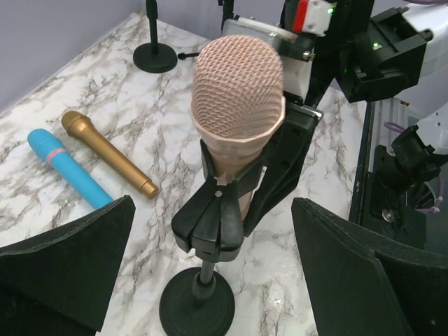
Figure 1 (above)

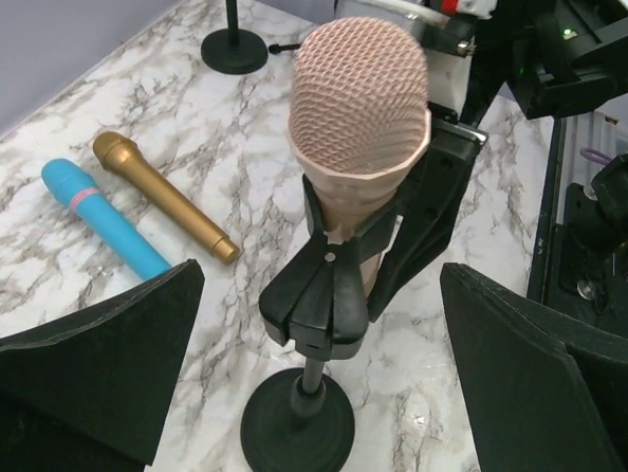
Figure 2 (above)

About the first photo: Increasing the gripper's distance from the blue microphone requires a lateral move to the right.
